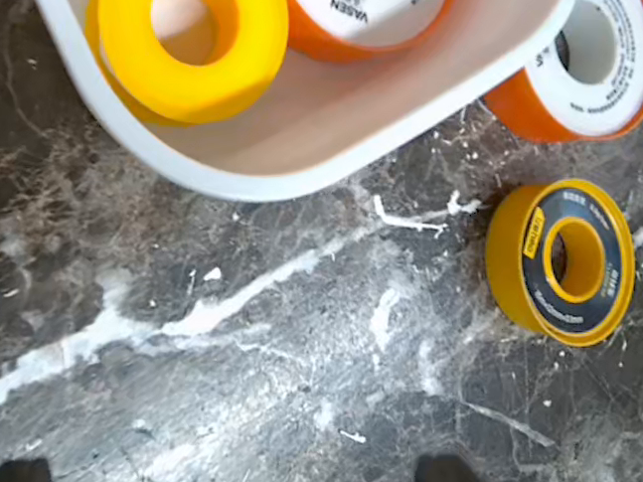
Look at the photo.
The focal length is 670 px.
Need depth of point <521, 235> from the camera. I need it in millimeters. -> 256 millimeters from the camera.
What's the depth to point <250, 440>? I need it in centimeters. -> Estimated at 22.9 centimeters.
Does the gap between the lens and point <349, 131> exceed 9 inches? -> No
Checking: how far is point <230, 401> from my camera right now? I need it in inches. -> 8.9 inches from the camera.
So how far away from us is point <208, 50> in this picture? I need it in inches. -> Roughly 8.1 inches.
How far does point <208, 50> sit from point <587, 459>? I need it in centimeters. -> roughly 21.3 centimeters
